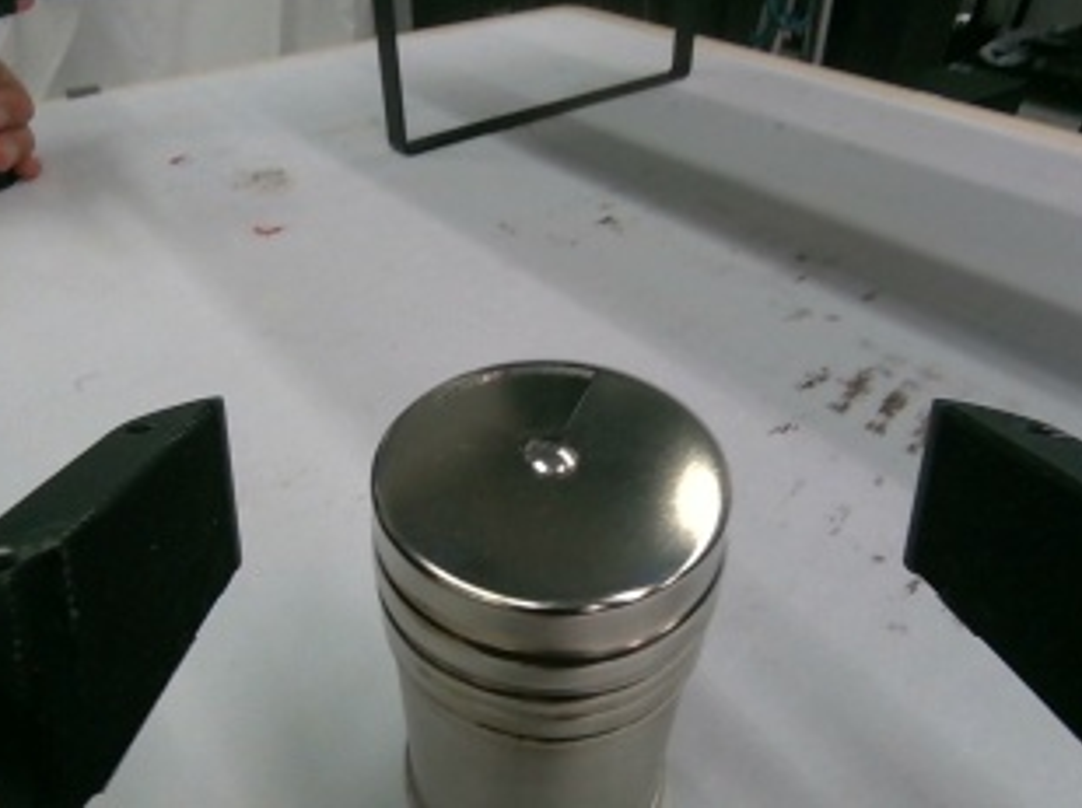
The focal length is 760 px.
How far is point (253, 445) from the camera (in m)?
0.206
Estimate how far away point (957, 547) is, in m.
0.089
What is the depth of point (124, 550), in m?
0.071
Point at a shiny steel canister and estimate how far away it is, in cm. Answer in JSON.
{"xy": [548, 470], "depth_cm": 8.7}
